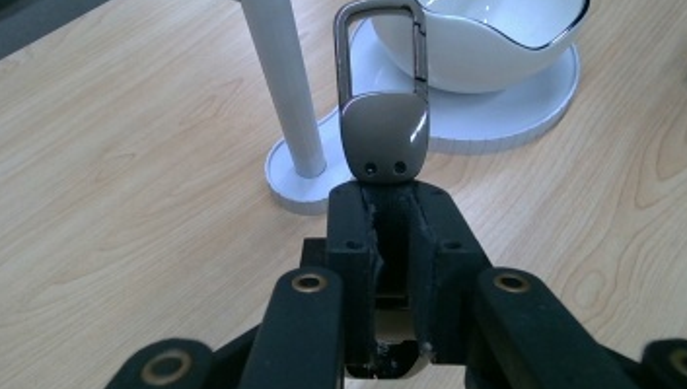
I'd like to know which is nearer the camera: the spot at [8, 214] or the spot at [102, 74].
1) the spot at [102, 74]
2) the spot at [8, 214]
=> 2
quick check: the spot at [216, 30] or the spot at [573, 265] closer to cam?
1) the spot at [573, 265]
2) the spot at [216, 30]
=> 1
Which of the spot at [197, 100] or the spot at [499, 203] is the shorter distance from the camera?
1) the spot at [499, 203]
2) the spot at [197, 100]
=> 1
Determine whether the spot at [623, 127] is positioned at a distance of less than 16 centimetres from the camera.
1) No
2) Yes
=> 1
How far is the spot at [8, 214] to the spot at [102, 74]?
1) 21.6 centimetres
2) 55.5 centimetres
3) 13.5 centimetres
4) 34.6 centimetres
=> 3
